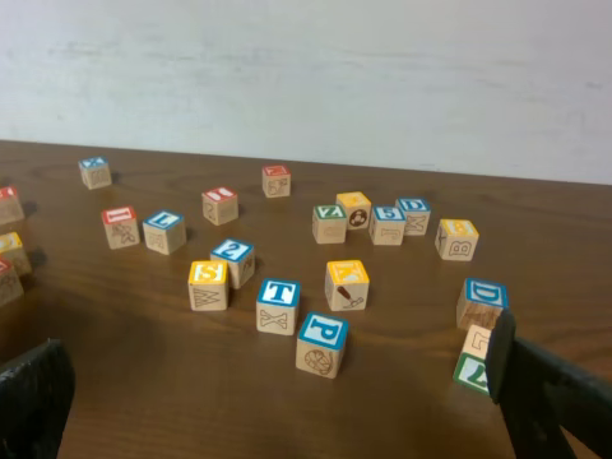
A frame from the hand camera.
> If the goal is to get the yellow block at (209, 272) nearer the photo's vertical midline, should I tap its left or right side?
left
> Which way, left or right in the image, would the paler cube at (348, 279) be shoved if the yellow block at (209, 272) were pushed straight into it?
right
